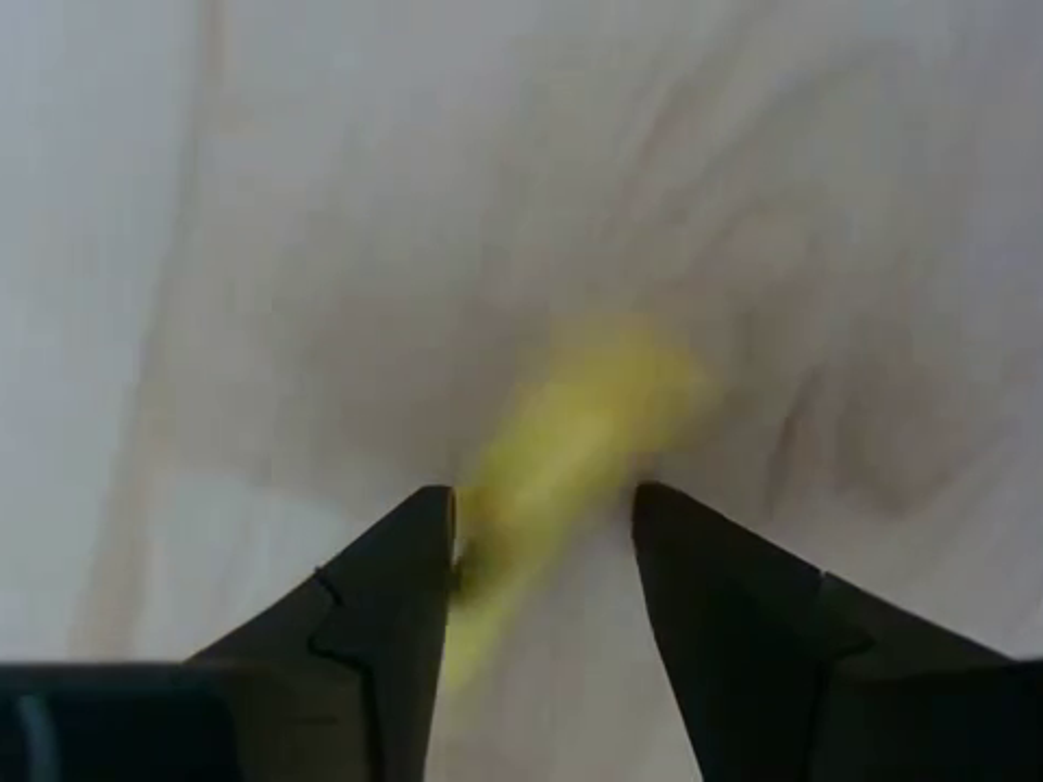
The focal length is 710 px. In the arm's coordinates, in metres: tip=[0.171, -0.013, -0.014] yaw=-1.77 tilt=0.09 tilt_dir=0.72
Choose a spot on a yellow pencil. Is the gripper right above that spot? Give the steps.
Yellow pencil: at (550, 444)
Where the gripper would land: (550, 501)
Offset right in the image ≈ 0.000 m
Offset up in the image ≈ 0.010 m
Image right, in the arm's axes = (cos(yaw), sin(yaw)) = (cos(-1.77), sin(-1.77)) = (-0.198, -0.980)
Image up, in the arm's axes = (-sin(yaw), cos(yaw)) = (0.980, -0.198)
Move = offset right × image right + offset up × image up = 0.000 × (-0.198, -0.980) + 0.010 × (0.980, -0.198) = (0.010, -0.002) m
New position = tip + move = (0.171, -0.013) + (0.010, -0.002) = (0.181, -0.015) m
Length of the move = √(0.010² + (-0.002)²) = 0.010 m
Lined up (within 0.02 m)? 0.010 < 0.02, so yes
